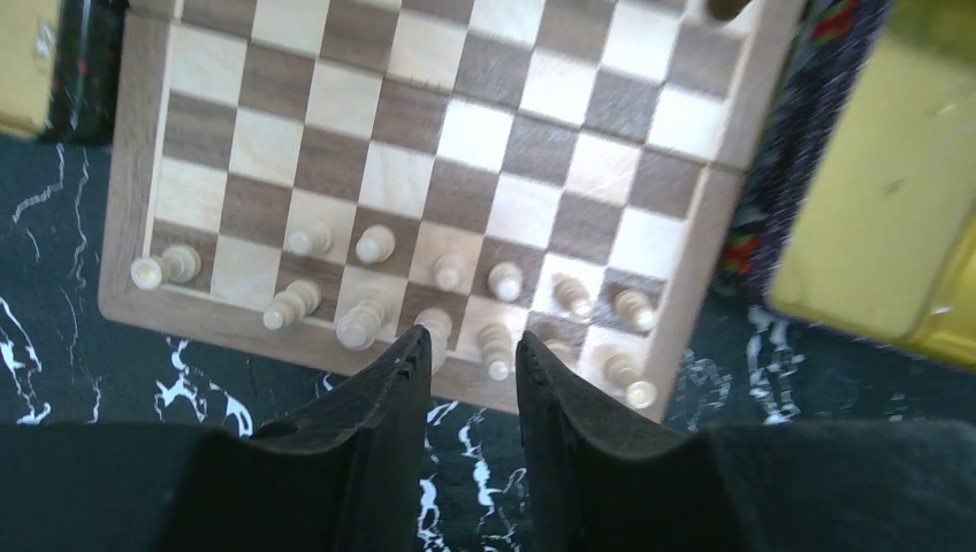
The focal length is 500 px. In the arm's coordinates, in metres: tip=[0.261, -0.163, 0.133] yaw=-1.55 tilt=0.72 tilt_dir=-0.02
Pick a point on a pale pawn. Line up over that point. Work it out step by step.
Pale pawn: pixel (153, 270)
Spot straight below the gripper: (468, 286)
Error right in the picture ≈ -0.135 m
Error up in the picture ≈ 0.012 m
Picture right, in the arm's axes = (cos(yaw), sin(yaw)) = (cos(-1.55), sin(-1.55)) = (0.021, -1.000)
Picture up, in the arm's axes = (-sin(yaw), cos(yaw)) = (1.000, 0.021)
Move = error right × picture right + error up × picture up = -0.135 × (0.021, -1.000) + 0.012 × (1.000, 0.021) = (0.009, 0.135) m
Goal = tip + move = (0.261, -0.163) + (0.009, 0.135) = (0.270, -0.028) m
Distance to move = √(0.009² + 0.135²) = 0.135 m
Lined up already (within 0.02 m)? 0.135 ≥ 0.02, so no
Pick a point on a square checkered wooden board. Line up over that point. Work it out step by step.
Square checkered wooden board: pixel (523, 129)
Spot straight below the gripper: (468, 286)
Error right in the picture ≈ 0.026 m
Error up in the picture ≈ 0.072 m
Picture right, in the arm's axes = (cos(yaw), sin(yaw)) = (cos(-1.55), sin(-1.55)) = (0.021, -1.000)
Picture up, in the arm's axes = (-sin(yaw), cos(yaw)) = (1.000, 0.021)
Move = error right × picture right + error up × picture up = 0.026 × (0.021, -1.000) + 0.072 × (1.000, 0.021) = (0.073, -0.024) m
Goal = tip + move = (0.261, -0.163) + (0.073, -0.024) = (0.334, -0.187) m
Distance to move = √(0.073² + (-0.024)²) = 0.077 m
Lined up already (within 0.02 m)? 0.077 ≥ 0.02, so no
